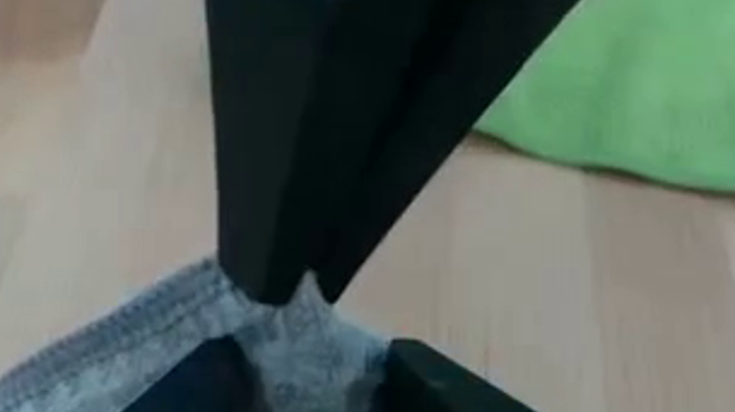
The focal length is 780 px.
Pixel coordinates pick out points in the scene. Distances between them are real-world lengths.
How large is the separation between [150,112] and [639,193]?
0.581ft

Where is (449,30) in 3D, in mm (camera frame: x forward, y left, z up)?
(80, -8, 17)

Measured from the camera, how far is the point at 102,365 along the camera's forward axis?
0.10 metres

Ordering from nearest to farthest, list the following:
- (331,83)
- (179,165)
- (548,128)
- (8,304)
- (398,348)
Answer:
1. (331,83)
2. (398,348)
3. (8,304)
4. (179,165)
5. (548,128)

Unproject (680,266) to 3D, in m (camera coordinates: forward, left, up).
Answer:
(0.279, -0.102, -0.021)

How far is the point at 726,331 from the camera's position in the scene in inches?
10.48

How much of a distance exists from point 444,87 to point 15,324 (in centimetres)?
18.3

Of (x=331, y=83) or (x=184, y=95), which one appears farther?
(x=184, y=95)

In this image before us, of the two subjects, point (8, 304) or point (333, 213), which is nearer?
point (333, 213)

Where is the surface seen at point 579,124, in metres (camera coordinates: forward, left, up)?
(0.306, -0.076, 0.030)

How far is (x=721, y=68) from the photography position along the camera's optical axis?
335 mm

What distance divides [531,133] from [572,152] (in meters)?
0.02

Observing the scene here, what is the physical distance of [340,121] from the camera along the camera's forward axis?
82 millimetres

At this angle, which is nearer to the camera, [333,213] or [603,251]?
[333,213]

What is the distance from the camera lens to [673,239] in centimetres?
28.6

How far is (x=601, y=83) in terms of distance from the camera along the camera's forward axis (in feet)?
1.05

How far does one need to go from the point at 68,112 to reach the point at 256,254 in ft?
0.68

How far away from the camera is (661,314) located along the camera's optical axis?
265 millimetres

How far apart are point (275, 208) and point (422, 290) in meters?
0.17

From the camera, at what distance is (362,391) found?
0.10 m

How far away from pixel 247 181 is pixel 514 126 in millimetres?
222

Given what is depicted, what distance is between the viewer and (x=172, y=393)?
0.08 metres

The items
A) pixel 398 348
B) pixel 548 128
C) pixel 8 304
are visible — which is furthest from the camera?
pixel 548 128
